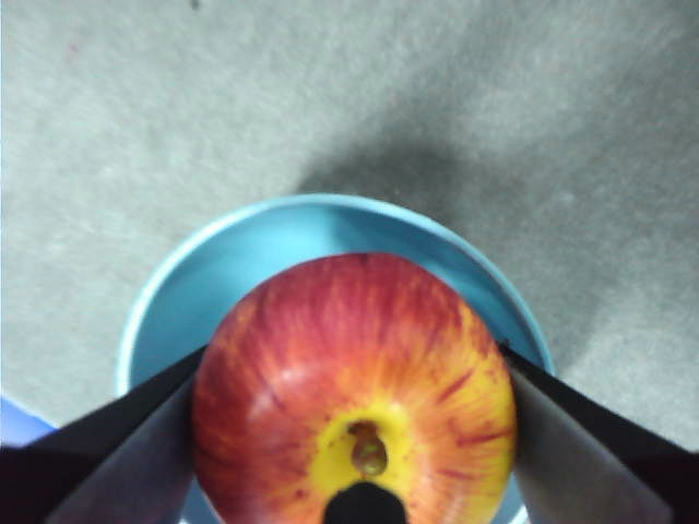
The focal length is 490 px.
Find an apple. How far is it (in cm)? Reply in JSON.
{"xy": [353, 371], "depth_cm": 8.9}
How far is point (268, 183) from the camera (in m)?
0.18
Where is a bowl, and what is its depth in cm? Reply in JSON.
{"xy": [265, 237], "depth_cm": 17.1}
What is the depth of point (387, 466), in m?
0.08
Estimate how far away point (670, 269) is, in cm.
17.1
